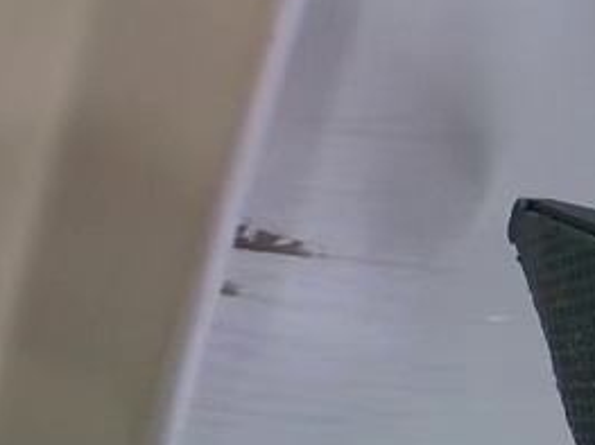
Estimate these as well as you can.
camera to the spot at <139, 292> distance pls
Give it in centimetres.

11.9 centimetres

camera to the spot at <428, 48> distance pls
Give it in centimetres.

11.9 centimetres

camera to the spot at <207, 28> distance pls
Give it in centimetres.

11.4 centimetres

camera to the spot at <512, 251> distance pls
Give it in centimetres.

12.8 centimetres

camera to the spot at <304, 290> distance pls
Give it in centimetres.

12.3 centimetres

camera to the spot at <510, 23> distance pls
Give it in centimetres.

12.1 centimetres

